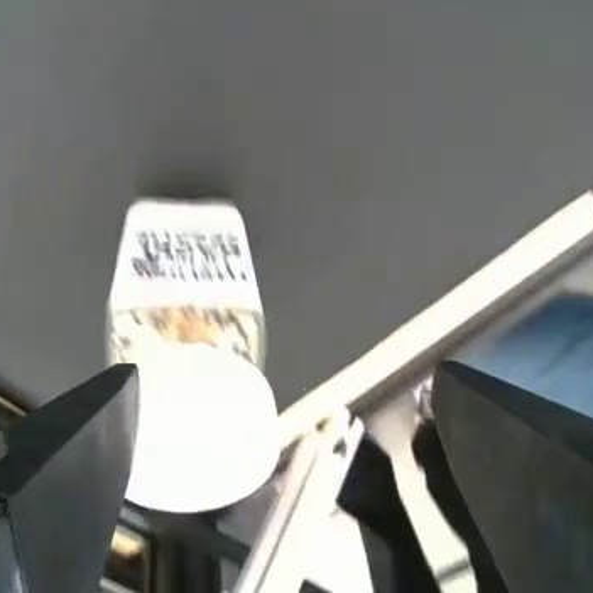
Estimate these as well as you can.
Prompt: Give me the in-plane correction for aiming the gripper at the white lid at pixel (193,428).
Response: 1.9 centimetres to the left; 1.9 centimetres down

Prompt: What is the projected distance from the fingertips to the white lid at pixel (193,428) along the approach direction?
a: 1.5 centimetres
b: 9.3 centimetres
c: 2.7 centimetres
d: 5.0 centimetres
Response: a

